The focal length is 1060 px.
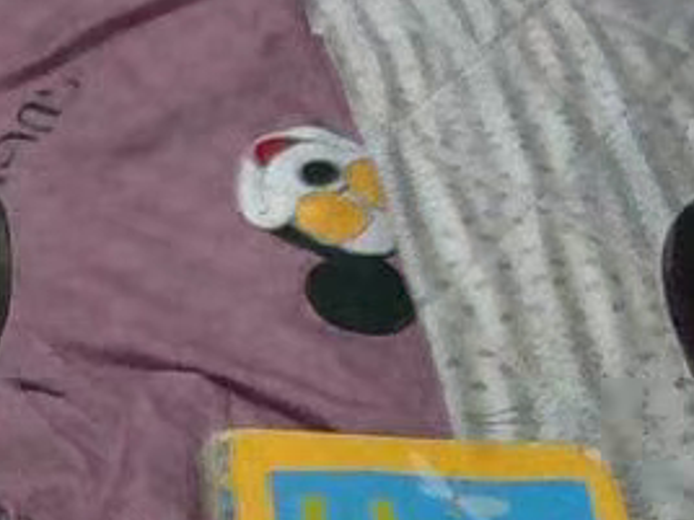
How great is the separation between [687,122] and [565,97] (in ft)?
0.231

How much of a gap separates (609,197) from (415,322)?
0.149m

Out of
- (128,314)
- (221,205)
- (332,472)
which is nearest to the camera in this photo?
(332,472)

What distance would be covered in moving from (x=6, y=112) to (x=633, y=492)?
0.350 metres

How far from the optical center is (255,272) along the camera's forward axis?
0.479 metres

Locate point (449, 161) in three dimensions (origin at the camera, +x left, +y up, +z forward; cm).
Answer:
(-5.5, 5.4, 57.6)

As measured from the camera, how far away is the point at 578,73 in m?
0.641

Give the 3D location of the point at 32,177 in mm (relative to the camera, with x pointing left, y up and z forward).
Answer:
(153, 40, 502)

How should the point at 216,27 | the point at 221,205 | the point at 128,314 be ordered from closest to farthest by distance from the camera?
the point at 128,314, the point at 221,205, the point at 216,27

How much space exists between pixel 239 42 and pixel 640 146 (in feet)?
0.766

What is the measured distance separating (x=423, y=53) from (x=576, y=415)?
258 millimetres

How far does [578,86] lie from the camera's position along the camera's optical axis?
0.633m

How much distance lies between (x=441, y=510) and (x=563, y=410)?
9.6 centimetres

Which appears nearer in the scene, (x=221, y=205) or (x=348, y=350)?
(x=348, y=350)

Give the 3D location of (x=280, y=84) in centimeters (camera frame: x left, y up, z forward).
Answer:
(3.6, 9.7, 57.1)

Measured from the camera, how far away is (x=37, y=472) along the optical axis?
0.363 metres

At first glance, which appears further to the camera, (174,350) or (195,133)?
(195,133)

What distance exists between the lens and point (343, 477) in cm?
40.5

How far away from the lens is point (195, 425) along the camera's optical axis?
400mm

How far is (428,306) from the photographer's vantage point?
509 mm

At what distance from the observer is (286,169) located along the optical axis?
0.532 metres

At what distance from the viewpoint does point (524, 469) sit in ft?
1.420

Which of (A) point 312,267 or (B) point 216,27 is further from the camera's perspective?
(B) point 216,27
